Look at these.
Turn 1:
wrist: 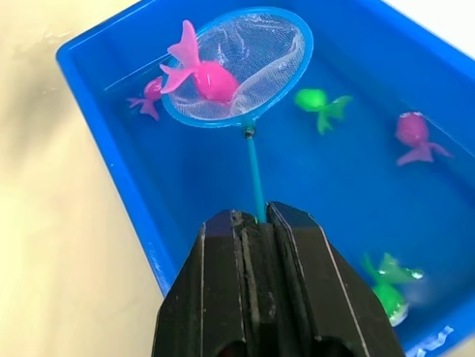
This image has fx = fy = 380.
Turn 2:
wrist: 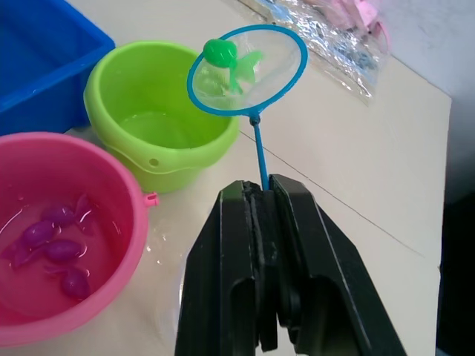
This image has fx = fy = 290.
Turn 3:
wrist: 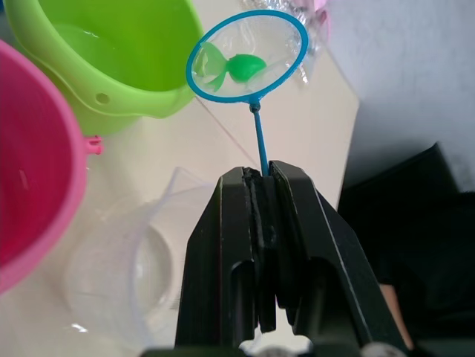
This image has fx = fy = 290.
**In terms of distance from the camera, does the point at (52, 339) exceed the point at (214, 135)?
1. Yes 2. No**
2. No

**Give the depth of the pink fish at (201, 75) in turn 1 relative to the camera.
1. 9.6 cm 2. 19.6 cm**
2. 19.6 cm

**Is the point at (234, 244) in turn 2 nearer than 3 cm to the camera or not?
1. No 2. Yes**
1. No

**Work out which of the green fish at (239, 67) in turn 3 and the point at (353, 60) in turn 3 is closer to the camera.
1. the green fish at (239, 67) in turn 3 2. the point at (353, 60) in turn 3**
1. the green fish at (239, 67) in turn 3

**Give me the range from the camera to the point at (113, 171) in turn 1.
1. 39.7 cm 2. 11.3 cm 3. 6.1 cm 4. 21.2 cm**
4. 21.2 cm

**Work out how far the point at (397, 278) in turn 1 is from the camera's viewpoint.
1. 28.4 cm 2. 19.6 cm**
2. 19.6 cm

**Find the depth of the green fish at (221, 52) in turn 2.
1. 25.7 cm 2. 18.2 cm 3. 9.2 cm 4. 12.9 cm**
2. 18.2 cm

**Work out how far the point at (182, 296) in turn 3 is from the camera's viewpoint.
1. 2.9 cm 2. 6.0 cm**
2. 6.0 cm

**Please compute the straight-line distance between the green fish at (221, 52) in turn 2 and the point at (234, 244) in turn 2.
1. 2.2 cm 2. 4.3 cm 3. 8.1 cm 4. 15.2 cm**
4. 15.2 cm

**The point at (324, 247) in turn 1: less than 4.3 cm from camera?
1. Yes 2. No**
2. No

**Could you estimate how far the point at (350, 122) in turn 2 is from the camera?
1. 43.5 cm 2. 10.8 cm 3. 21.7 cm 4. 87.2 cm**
1. 43.5 cm

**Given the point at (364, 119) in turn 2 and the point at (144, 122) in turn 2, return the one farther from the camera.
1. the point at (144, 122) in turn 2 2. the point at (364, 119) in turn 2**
2. the point at (364, 119) in turn 2

